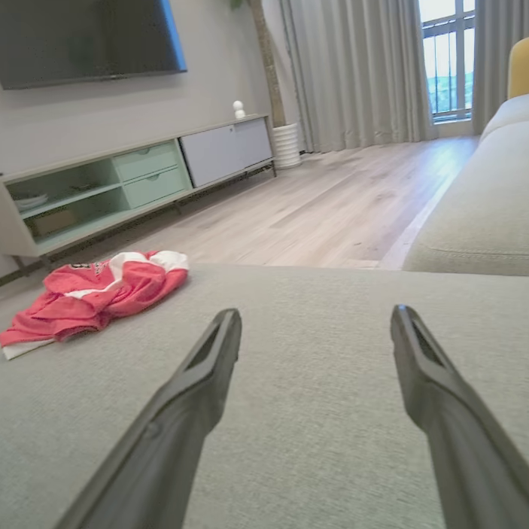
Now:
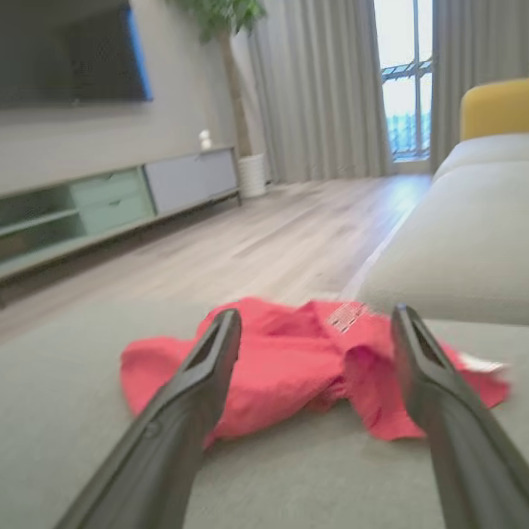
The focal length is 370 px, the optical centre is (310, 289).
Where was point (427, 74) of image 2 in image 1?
[470, 29]
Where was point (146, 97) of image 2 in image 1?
[179, 68]
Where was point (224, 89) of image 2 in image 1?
[256, 57]
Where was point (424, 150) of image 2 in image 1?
[467, 111]
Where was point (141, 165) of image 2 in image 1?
[177, 137]
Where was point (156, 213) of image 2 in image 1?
[194, 186]
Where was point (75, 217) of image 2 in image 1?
[118, 192]
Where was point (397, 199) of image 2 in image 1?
[438, 164]
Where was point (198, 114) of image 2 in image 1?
[230, 83]
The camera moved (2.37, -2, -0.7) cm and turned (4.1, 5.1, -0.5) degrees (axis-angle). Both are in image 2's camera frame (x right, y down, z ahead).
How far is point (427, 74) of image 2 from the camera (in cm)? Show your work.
In image 1: (470, 29)
Lens distortion: too large to triangulate
Depth by eye ≈ 326.2 cm
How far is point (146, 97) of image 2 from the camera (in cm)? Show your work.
In image 1: (179, 68)
Lens distortion: small
Without the rotation = (179, 68) rotated by (-4.1, -5.1, 0.5) degrees = (149, 94)
Parallax in x = 149 − 146 = 3 px, too small to triangulate
Depth by eye ≈ 252.2 cm
